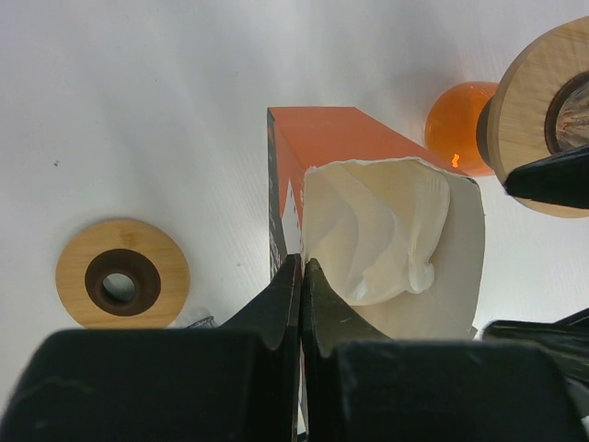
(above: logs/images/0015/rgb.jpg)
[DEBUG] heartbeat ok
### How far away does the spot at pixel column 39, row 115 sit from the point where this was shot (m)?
About 0.307 meters.

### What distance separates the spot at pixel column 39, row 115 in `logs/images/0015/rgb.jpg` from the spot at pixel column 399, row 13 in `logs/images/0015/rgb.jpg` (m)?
About 0.329 meters.

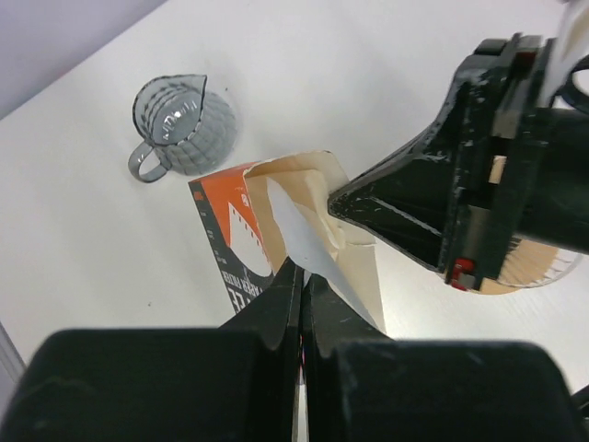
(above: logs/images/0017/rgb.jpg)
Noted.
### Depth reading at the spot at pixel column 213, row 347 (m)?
About 0.033 meters.

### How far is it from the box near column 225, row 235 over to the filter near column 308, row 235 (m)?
About 0.102 meters.

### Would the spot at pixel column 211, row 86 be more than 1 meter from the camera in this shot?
No.

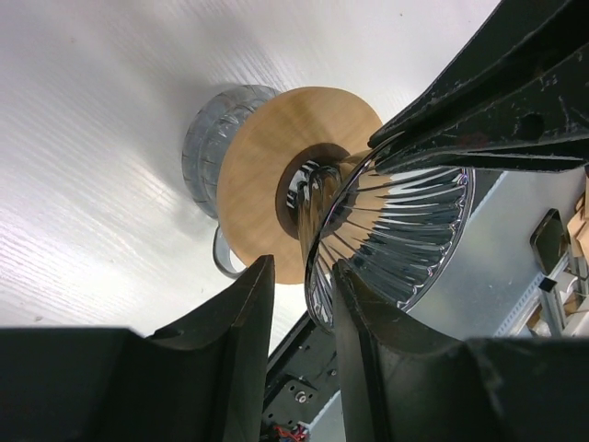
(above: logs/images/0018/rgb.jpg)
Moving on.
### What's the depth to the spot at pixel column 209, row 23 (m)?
About 0.245 meters.

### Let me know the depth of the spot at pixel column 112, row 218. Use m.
About 0.256 meters.

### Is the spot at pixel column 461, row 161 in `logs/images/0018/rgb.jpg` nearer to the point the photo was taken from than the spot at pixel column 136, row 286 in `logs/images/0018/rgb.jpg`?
Yes.

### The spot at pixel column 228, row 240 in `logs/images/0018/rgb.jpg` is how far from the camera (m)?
About 0.195 meters.

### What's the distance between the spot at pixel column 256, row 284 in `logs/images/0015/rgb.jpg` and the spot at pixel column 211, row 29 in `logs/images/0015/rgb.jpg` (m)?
About 0.239 meters.

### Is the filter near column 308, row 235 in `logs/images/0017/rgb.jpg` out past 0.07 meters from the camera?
Yes.

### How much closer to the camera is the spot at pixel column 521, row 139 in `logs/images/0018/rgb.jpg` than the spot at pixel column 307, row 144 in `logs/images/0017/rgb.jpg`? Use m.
0.355 meters.

